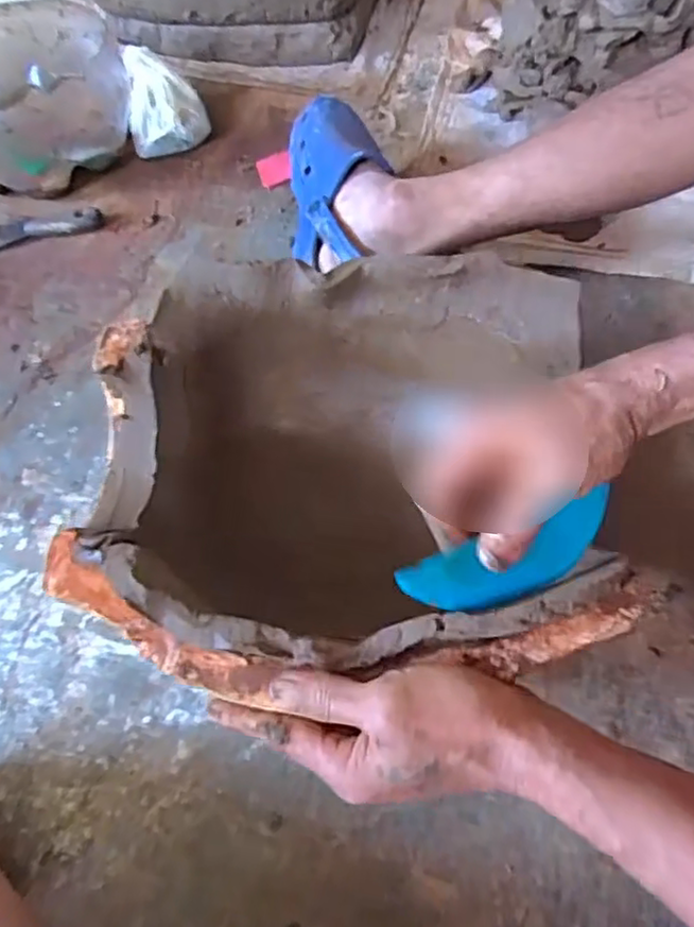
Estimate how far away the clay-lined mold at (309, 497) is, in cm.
45.8
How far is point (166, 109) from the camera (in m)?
0.81
